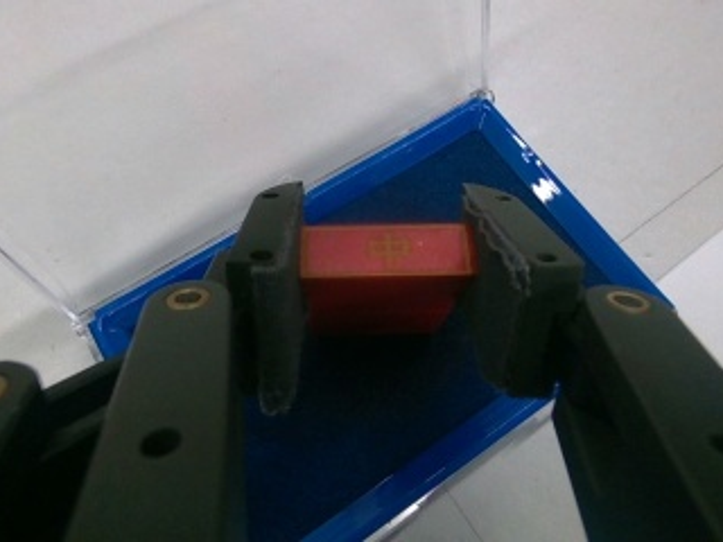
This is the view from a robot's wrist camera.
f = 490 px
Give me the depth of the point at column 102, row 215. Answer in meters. Estimated at 0.152 m.
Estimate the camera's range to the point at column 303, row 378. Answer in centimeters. 12.3 cm.
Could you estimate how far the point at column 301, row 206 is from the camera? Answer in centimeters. 10.6 cm.
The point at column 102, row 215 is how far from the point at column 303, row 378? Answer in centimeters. They're about 8.6 cm apart.
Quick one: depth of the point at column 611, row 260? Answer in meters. Somewhere near 0.136 m.
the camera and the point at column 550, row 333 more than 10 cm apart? no
